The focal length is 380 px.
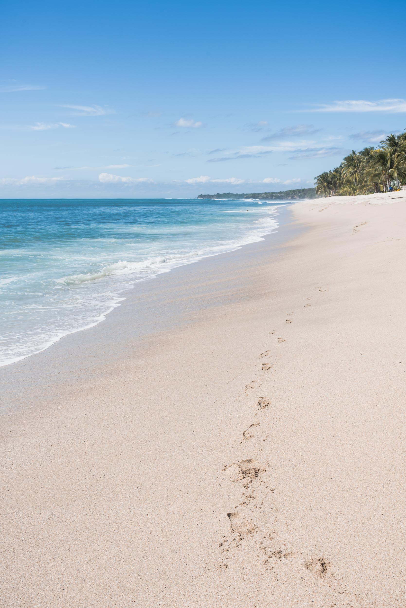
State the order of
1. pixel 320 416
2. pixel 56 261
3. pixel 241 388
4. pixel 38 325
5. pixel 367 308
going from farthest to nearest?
pixel 56 261 → pixel 38 325 → pixel 367 308 → pixel 241 388 → pixel 320 416

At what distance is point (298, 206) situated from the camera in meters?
65.8

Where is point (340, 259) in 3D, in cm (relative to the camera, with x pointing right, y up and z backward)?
(338, 110, -941)

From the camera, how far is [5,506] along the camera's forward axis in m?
2.50

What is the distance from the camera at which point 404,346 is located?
12.6 feet

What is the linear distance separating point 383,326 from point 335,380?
142 centimetres

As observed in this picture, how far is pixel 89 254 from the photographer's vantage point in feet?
56.6

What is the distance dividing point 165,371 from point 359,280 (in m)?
4.25

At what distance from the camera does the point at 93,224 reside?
39.3 metres

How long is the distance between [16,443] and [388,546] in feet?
9.21

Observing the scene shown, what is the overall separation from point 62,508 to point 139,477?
0.51m

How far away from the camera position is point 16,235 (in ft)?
87.7

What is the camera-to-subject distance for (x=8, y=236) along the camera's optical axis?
25875 millimetres

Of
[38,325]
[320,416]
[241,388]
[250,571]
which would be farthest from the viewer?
[38,325]

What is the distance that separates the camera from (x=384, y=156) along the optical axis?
151 ft

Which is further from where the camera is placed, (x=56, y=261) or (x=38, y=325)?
(x=56, y=261)

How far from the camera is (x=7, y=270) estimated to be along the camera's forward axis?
1340 centimetres

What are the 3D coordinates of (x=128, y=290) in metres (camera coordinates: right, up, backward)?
(-1.87, 0.35, -9.65)

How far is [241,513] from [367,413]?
1302 millimetres

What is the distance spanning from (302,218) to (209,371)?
31971 millimetres

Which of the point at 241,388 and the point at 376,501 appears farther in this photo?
the point at 241,388

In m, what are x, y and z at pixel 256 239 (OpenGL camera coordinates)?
(2.71, 3.30, -19.53)
